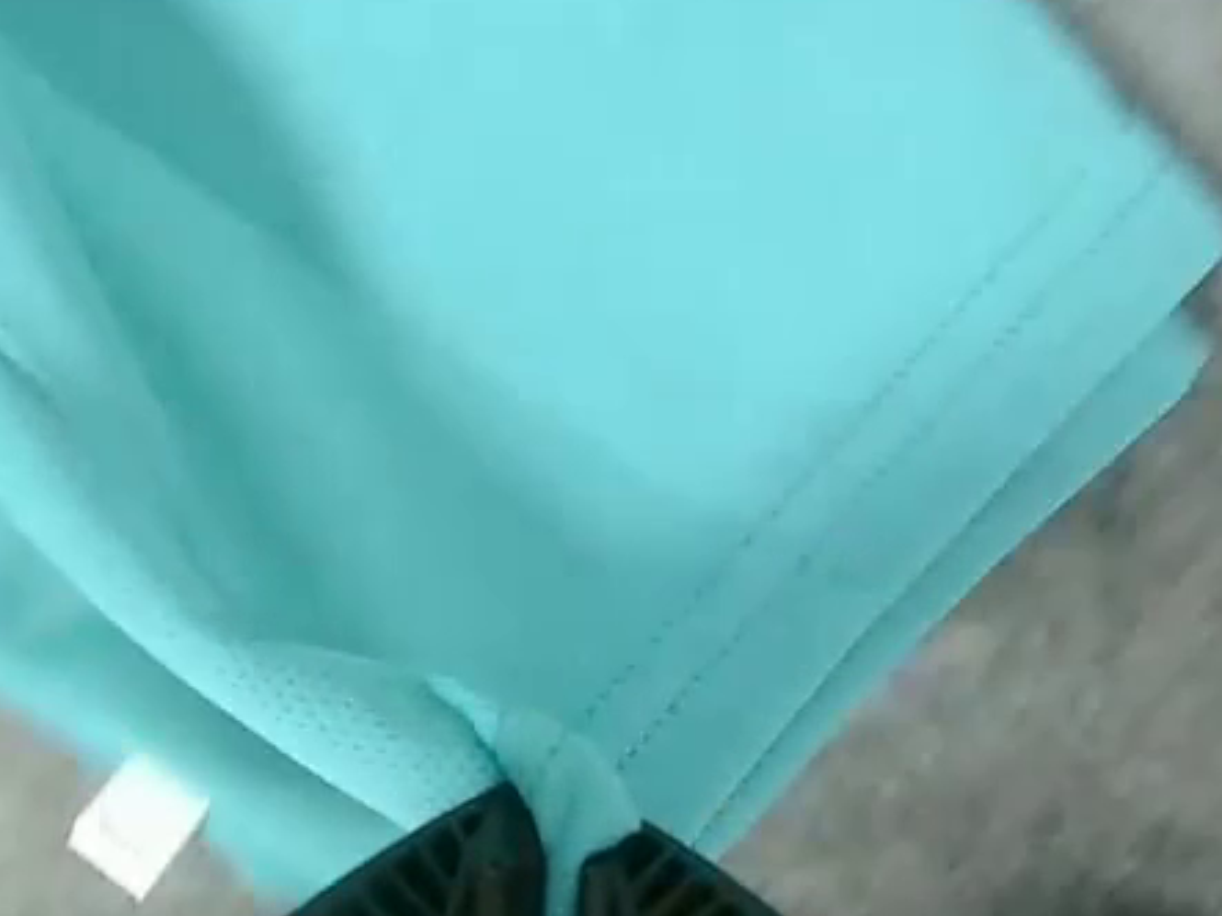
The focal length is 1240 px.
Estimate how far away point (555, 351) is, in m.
0.165
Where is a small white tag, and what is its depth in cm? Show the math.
Location: (144, 812)
Edges: (97, 792), (176, 853)
Span in the image = sqrt((176 - 97)^2 + (853 - 792)^2) = 100 px
Actual span: about 1.6 cm
Depth = focal length * actual span / span in the image = 1240 * 1.6 / 100 = 19.8 cm
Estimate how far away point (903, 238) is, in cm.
16.1
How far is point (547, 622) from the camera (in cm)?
17.6
